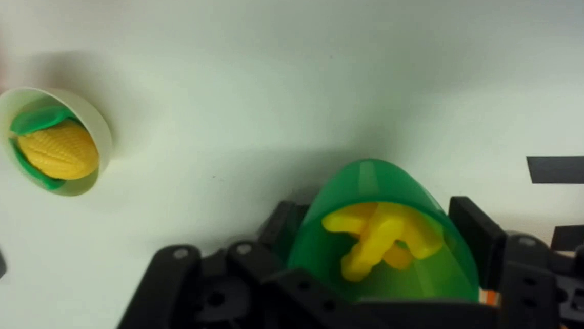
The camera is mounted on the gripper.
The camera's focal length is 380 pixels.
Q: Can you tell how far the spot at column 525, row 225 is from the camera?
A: The spot at column 525, row 225 sits about 23.6 centimeters away.
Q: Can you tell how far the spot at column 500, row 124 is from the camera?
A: The spot at column 500, row 124 sits about 21.2 centimeters away.
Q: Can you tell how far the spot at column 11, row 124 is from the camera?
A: The spot at column 11, row 124 sits about 26.0 centimeters away.
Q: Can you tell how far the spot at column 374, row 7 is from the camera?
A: The spot at column 374, row 7 sits about 20.3 centimeters away.
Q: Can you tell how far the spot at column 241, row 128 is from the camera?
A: The spot at column 241, row 128 sits about 25.5 centimeters away.
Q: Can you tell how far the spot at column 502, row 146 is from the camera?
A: The spot at column 502, row 146 sits about 21.7 centimeters away.
